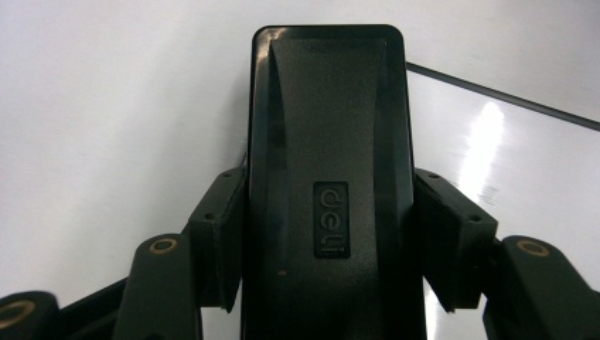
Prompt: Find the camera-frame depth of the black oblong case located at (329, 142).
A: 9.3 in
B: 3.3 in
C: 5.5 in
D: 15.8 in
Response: B

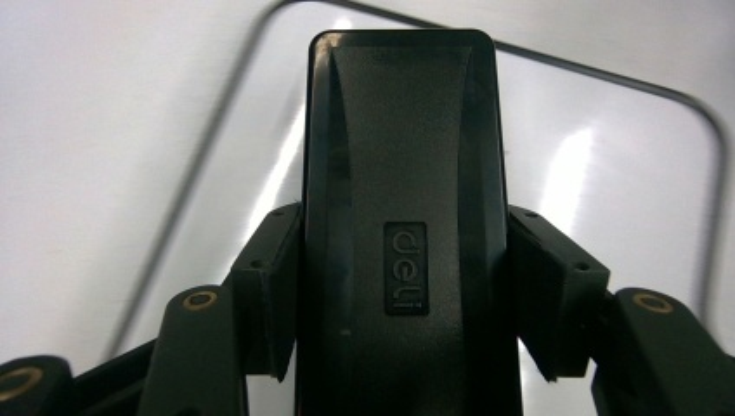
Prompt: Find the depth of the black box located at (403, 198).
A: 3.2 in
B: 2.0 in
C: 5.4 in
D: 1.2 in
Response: A

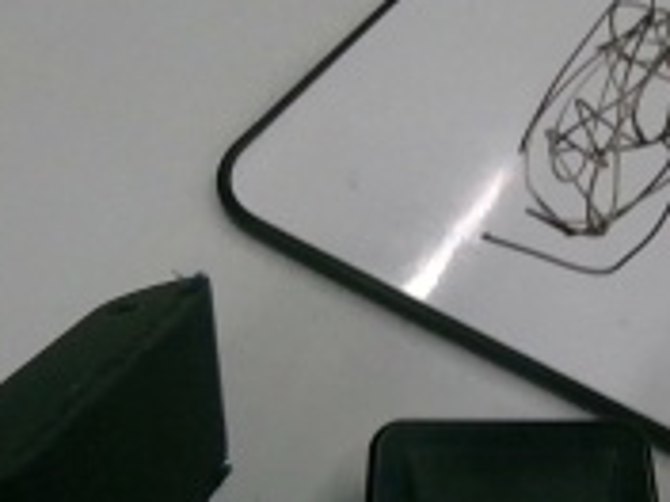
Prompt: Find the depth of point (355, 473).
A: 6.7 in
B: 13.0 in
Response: A

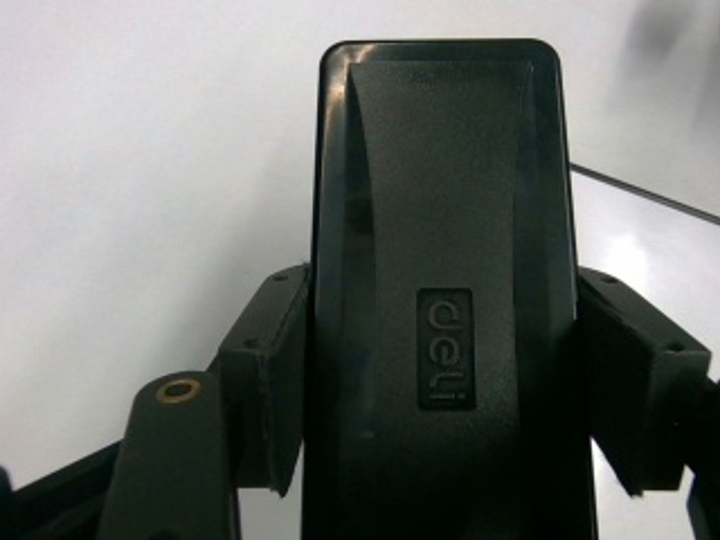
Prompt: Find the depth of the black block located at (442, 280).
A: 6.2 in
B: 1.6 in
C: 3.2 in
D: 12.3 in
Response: C

